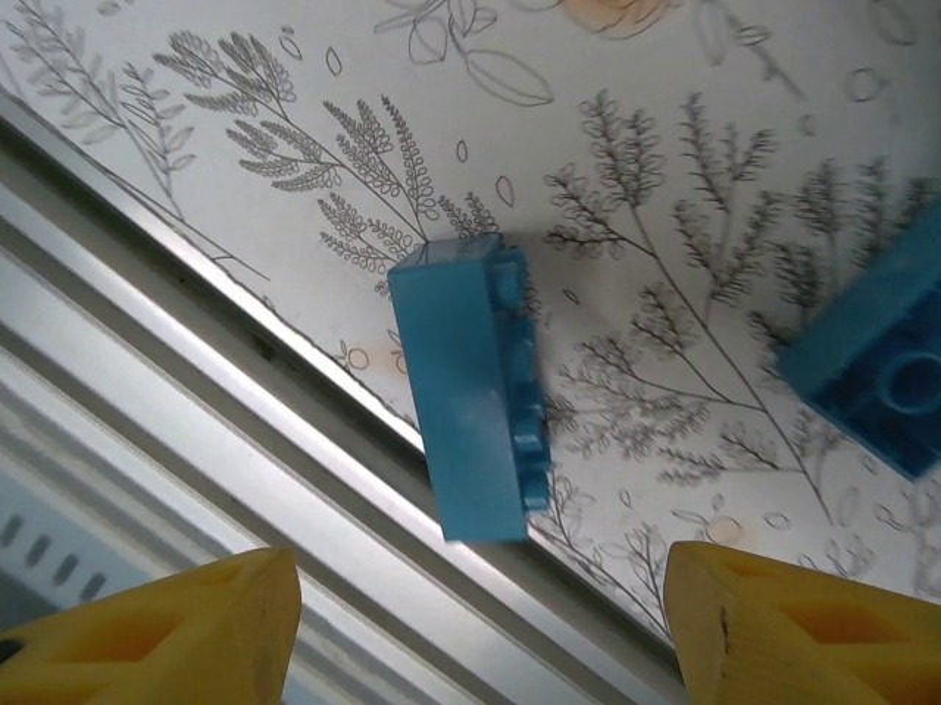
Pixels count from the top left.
**Question:** If a robot sorting these two by position mixed up its rule and ordered them right-to-left instead of left-to-right, which comes first, the aluminium rail located at (x=208, y=397) or the blue lego located at (x=472, y=389)?
**Answer:** the blue lego

**Question:** Looking through the camera, which side of the blue lego located at (x=472, y=389) does the aluminium rail located at (x=208, y=397) not sit on, right or left?
**Answer:** right

